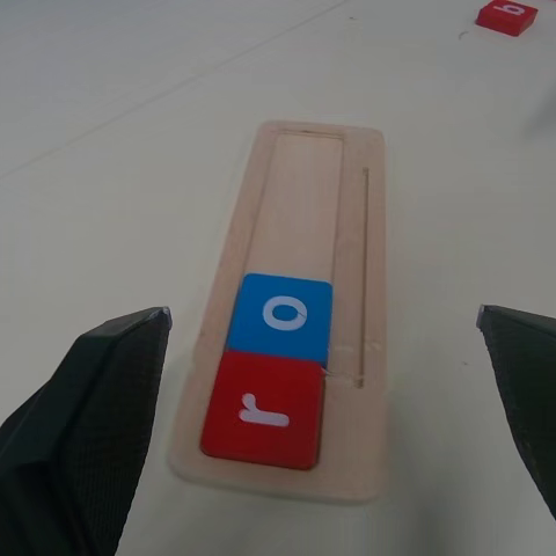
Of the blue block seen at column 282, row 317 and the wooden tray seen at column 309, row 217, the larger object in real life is the wooden tray.
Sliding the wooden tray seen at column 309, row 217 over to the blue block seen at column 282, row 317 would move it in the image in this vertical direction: down.
